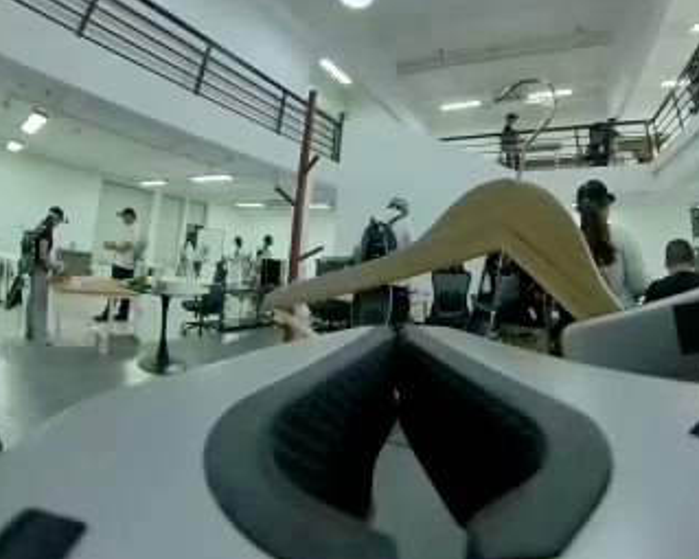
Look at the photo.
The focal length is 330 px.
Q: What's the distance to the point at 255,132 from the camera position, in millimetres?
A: 4753 mm
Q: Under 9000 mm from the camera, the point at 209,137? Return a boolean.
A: true
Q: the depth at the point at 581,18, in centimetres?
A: 419.5 cm
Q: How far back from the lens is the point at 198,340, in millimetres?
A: 4601 mm
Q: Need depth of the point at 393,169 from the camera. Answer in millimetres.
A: 5710 mm
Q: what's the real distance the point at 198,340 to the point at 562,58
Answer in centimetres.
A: 914.8 cm
